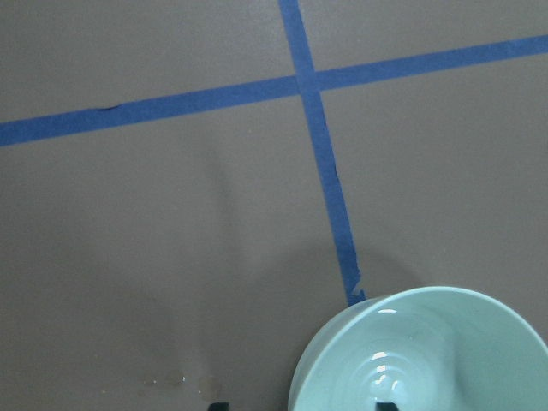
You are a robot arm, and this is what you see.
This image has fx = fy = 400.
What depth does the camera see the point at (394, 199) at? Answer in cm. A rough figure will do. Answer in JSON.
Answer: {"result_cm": 20}
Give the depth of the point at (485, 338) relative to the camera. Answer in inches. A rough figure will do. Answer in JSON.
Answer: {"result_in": 7}
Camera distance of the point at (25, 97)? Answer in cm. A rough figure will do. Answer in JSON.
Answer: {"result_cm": 17}
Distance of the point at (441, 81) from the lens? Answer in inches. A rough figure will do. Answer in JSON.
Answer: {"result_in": 8}
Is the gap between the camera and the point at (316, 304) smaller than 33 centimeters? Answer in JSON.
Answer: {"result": true}
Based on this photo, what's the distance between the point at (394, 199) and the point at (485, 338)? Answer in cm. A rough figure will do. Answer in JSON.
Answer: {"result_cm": 8}
